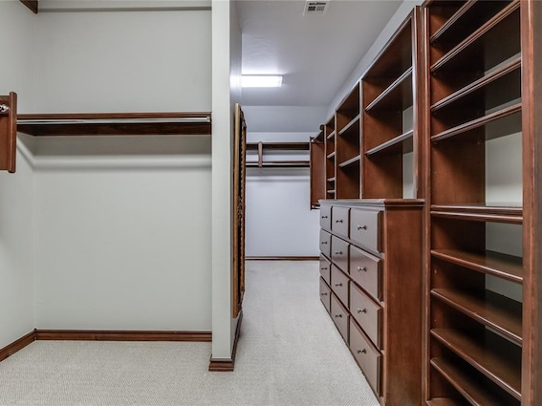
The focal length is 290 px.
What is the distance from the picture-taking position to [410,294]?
157 cm

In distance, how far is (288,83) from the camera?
407 cm

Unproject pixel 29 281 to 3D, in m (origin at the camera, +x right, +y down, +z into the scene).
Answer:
(-1.91, 0.62, 2.33)

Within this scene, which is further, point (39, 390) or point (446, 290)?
point (39, 390)

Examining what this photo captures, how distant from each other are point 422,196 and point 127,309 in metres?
2.32

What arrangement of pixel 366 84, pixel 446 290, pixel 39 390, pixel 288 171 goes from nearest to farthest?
1. pixel 446 290
2. pixel 39 390
3. pixel 366 84
4. pixel 288 171

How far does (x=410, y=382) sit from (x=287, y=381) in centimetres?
71

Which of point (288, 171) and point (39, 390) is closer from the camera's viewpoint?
point (39, 390)

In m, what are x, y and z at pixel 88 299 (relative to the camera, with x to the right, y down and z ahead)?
(-1.49, 0.79, 2.39)

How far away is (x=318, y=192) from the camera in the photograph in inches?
180

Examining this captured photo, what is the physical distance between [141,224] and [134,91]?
1.09 meters

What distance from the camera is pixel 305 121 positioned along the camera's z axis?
5290 mm

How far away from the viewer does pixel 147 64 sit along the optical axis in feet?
7.85

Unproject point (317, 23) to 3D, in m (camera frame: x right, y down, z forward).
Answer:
(0.44, -1.69, 2.75)

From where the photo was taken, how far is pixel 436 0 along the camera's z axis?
1.45 metres

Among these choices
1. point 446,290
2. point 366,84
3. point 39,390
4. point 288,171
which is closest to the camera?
point 446,290

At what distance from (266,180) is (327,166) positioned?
184 cm

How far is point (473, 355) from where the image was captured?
124 centimetres

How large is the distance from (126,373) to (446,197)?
7.24 ft

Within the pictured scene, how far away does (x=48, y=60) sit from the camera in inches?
93.7

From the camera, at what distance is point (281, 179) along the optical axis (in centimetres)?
547

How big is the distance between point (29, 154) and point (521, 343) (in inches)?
126

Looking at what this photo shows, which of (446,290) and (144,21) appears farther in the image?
(144,21)
